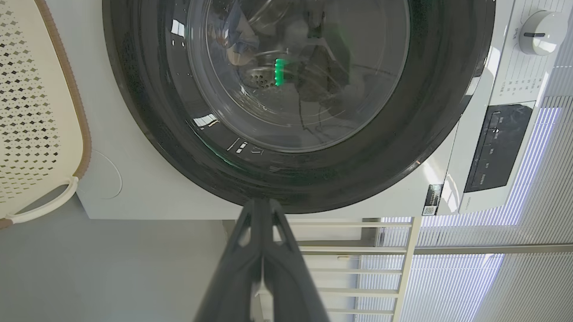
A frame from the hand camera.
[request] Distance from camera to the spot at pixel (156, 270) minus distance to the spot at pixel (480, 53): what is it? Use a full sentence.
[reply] Taking the spot at pixel (480, 53) as the reference, the spot at pixel (156, 270) is farther away by 50.0 cm.
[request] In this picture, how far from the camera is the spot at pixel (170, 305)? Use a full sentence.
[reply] The spot at pixel (170, 305) is at a depth of 89.1 cm.
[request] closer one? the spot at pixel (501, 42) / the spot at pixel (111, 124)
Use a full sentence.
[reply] Of the spot at pixel (501, 42) and the spot at pixel (111, 124), the shallower in depth is the spot at pixel (501, 42).
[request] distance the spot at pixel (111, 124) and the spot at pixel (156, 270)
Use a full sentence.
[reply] Measured point to point, the spot at pixel (111, 124) and the spot at pixel (156, 270) are 54.8 cm apart.
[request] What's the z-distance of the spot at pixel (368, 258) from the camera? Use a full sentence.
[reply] The distance between the lens and the spot at pixel (368, 258) is 159.8 cm.
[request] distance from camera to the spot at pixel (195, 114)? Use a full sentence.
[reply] Relative to the camera, the spot at pixel (195, 114) sits at a depth of 37.9 cm.
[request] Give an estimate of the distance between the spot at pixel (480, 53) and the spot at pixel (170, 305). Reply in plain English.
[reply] Straight-line distance, the spot at pixel (480, 53) to the spot at pixel (170, 305): 100.2 cm.
